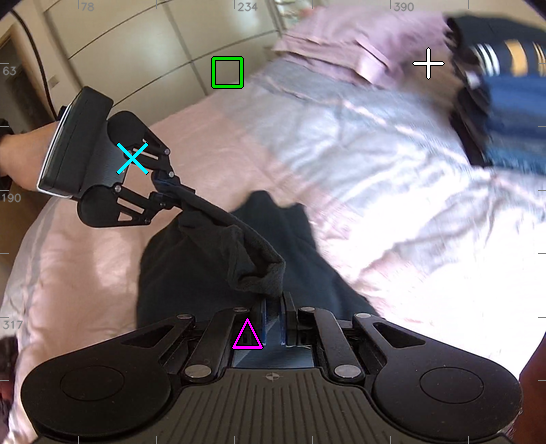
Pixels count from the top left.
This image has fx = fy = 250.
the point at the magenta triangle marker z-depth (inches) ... 4
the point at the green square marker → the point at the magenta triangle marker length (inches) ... 89
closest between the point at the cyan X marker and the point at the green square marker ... point at the cyan X marker
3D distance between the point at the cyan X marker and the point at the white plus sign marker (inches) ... 29
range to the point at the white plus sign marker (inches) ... 19
